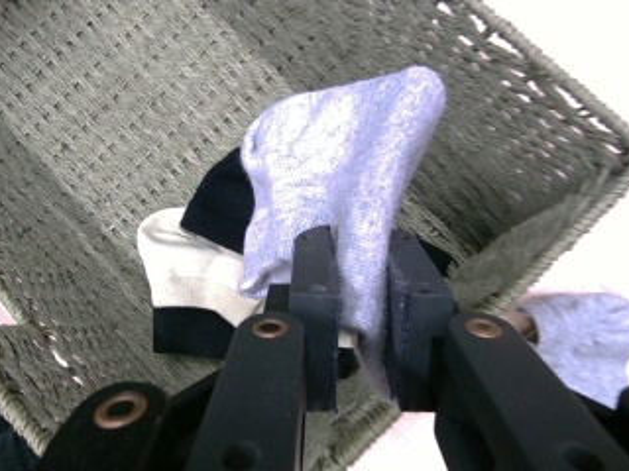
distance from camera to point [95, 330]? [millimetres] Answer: 275 millimetres, roughly.
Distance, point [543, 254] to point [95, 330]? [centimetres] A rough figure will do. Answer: roughly 26 centimetres
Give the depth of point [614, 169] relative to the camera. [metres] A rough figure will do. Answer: That's 0.18 metres.
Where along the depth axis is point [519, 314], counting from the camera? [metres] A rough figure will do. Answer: 0.27 metres from the camera.
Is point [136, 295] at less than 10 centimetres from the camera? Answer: nope
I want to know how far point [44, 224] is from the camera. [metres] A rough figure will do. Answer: Around 0.30 metres.
